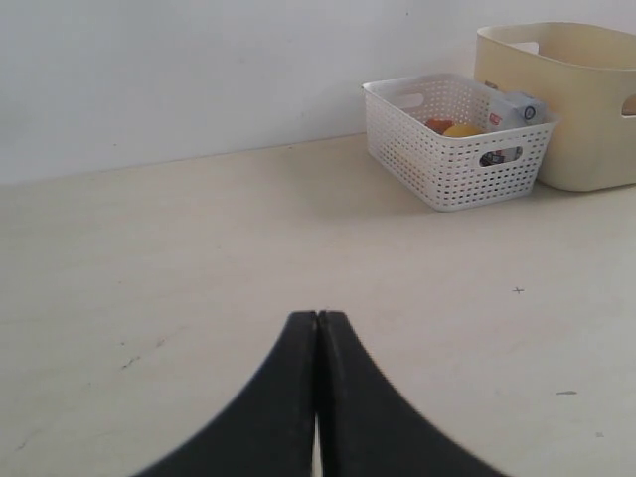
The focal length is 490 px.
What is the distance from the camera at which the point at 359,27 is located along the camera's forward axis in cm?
66.3

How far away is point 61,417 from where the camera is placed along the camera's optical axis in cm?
32.9

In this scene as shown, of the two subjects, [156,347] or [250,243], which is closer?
[156,347]

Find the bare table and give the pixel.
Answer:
[150,249]

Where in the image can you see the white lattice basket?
[447,164]

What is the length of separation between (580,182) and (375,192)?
23.1cm

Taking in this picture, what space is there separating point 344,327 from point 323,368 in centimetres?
1.3

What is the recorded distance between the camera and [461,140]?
488 millimetres

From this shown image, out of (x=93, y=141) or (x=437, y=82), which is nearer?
(x=93, y=141)

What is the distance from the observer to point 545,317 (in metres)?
0.399

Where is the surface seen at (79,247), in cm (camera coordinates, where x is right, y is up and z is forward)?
(-24.1, -3.2, 49.9)

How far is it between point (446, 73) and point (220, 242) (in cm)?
40.8

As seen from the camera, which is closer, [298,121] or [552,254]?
[552,254]

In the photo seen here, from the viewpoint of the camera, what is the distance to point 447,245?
487 mm

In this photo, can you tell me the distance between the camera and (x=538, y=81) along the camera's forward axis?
0.560 metres

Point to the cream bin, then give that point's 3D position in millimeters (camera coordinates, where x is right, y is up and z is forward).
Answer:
[576,119], at (276, 103, 525)

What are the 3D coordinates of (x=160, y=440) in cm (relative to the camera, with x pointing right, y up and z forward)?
(-9.9, -14.2, 31.2)

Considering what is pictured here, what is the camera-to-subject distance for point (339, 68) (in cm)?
68.3

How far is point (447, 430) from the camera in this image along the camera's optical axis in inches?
12.31

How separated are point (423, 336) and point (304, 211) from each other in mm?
219
